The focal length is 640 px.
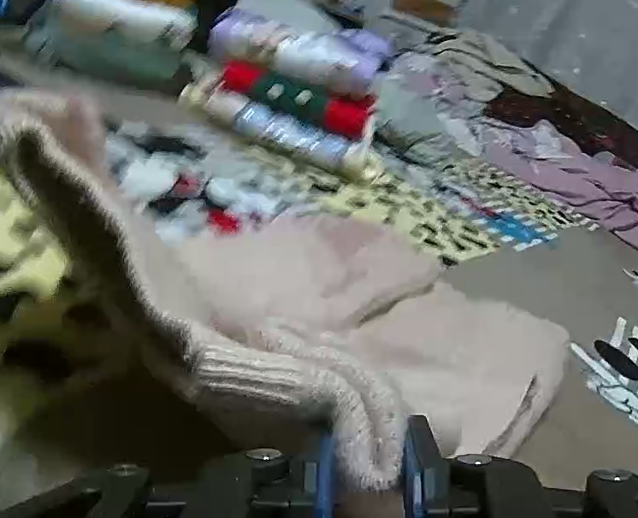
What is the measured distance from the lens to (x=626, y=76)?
1673 mm

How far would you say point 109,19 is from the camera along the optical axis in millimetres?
705

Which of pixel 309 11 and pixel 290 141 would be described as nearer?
pixel 290 141

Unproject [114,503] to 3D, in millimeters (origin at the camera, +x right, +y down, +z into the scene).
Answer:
(-28, 32, 78)

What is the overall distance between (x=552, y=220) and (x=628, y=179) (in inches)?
18.40

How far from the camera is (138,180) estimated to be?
0.509 metres

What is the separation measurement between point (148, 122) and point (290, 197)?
196 mm

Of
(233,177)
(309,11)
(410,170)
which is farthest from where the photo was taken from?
(309,11)

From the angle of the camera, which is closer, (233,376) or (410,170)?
(233,376)

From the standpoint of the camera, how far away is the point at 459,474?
0.098m

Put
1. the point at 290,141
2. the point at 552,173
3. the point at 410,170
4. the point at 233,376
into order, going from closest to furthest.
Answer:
the point at 233,376
the point at 290,141
the point at 410,170
the point at 552,173

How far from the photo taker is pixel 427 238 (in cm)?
68.4

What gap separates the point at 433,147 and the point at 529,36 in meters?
0.886

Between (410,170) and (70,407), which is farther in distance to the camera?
(410,170)

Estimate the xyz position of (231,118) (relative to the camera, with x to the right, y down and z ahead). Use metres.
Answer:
(-0.105, -0.167, 0.742)

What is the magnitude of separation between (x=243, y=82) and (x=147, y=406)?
1.743 ft

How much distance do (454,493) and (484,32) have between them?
79.56 inches

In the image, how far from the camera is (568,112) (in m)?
1.736

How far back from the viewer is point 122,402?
281 millimetres

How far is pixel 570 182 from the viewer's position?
4.691 feet

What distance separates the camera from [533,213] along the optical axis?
45.16 inches

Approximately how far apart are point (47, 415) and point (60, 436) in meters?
0.014

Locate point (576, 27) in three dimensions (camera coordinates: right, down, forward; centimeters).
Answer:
(77.1, -71.1, 173.2)
